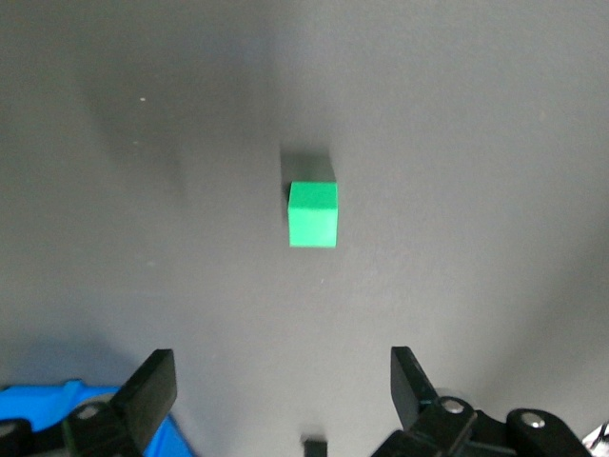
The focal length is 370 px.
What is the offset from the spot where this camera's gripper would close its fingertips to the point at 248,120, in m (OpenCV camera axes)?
(-0.029, -0.138, 0.085)

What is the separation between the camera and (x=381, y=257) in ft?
1.067

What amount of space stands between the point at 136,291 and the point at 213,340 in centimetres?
10.3

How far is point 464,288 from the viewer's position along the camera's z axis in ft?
1.137

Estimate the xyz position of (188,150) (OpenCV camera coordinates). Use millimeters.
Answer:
(-86, -59, 266)

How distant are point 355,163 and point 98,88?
179mm

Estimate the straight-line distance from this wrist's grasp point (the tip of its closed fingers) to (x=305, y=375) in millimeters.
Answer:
317

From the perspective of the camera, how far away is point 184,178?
28.2 cm

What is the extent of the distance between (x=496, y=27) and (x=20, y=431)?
0.888 ft

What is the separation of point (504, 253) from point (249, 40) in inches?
10.33

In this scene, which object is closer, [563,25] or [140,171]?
[563,25]

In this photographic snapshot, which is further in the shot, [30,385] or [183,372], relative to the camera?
[30,385]

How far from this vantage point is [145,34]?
8.54 inches

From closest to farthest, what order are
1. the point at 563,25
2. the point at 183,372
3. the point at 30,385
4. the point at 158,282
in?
the point at 563,25, the point at 158,282, the point at 183,372, the point at 30,385

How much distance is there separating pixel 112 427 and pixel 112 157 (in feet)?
0.742

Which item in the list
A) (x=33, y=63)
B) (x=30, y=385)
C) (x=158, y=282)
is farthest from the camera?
(x=30, y=385)

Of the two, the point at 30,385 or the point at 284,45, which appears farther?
the point at 30,385

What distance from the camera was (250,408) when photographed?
52.5cm

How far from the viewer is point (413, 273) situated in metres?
0.337

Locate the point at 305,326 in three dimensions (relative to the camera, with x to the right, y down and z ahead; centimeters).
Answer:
(-0.2, 10.0, 39.4)

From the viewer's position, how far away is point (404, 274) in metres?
0.338

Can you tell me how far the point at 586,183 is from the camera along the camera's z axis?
0.267 meters

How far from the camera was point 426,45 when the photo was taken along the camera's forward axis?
21.4 centimetres

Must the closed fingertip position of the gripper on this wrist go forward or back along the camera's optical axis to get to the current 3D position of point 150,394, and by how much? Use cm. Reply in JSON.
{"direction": "back", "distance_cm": 3.7}

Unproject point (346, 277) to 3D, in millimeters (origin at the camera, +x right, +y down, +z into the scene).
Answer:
(37, 42, 343)

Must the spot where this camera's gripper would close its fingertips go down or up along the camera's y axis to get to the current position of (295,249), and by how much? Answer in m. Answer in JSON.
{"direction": "up", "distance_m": 0.047}

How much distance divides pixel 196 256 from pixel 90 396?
12.24 inches
